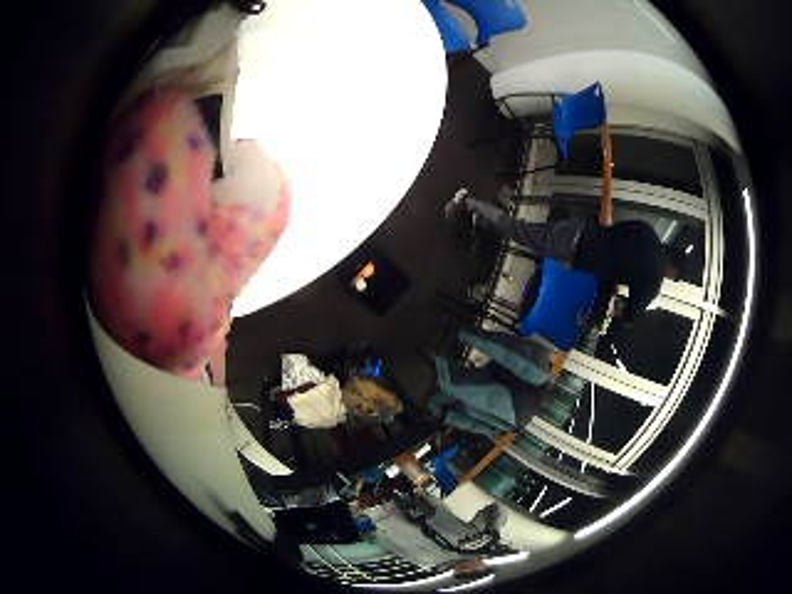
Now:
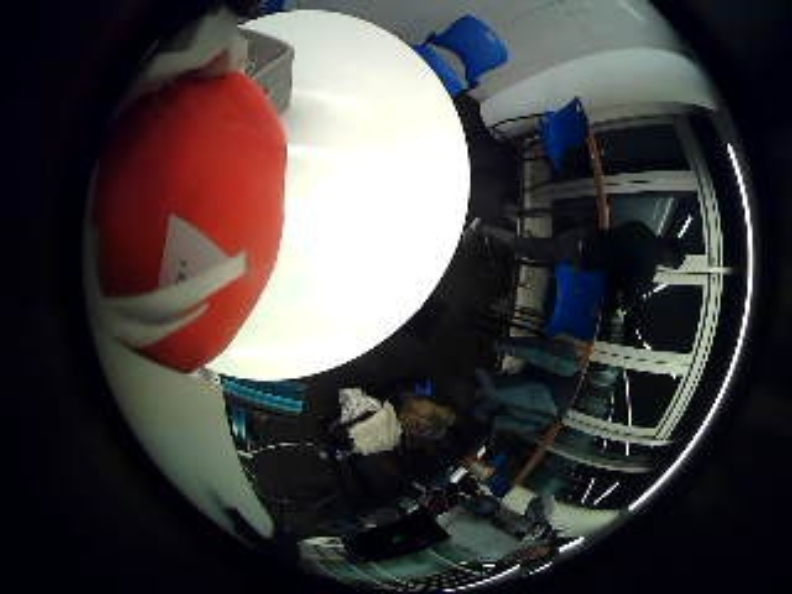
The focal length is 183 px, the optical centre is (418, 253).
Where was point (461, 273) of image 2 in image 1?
[438, 248]
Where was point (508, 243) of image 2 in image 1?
[496, 223]
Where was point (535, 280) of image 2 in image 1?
[520, 273]
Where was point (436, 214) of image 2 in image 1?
[378, 136]
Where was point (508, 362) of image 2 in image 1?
[474, 355]
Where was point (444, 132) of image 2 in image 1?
[415, 51]
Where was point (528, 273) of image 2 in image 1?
[513, 263]
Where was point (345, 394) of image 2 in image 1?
[288, 360]
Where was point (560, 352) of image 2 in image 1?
[530, 355]
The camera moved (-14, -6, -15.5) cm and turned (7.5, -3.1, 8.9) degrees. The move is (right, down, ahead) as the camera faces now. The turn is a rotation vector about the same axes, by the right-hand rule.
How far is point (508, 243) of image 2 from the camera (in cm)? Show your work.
Match in image 1: (496, 223)
Lens distortion: small
With the camera's turn undone = (496, 223) rotated by (-7.5, 3.1, -8.9) degrees = (503, 234)
Parallax in y = 234 - 243 = -9 px, too small to triangulate
Depth by eye: about 141.9 cm
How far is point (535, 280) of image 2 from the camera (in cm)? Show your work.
Match in image 1: (520, 273)
Lens distortion: too large to triangulate
Depth by eye: about 214.7 cm
